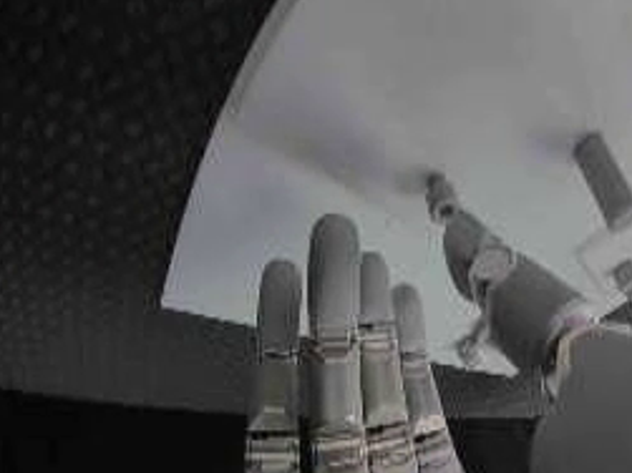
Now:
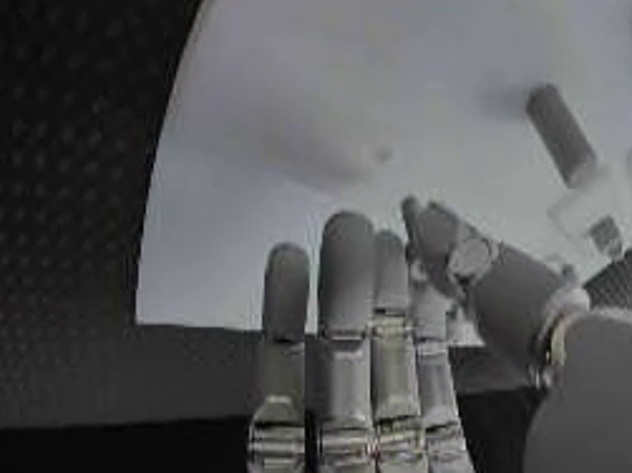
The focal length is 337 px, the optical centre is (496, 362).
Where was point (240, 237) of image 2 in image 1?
[279, 237]
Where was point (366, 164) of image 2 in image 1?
[415, 184]
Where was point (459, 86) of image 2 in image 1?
[513, 121]
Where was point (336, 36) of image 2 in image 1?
[407, 53]
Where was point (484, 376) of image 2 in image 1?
[490, 403]
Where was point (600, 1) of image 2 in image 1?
out of view
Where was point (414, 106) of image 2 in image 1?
[468, 134]
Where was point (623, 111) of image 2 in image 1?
out of view
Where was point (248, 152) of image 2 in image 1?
[301, 152]
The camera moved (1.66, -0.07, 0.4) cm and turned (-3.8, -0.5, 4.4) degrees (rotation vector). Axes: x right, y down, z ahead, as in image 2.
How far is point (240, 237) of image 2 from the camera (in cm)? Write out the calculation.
In image 1: (279, 237)
Lens distortion: too large to triangulate
Estimated depth ≈ 12.5 cm
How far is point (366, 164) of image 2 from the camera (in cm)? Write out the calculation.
In image 1: (415, 184)
Lens distortion: too large to triangulate
Estimated depth ≈ 13.1 cm
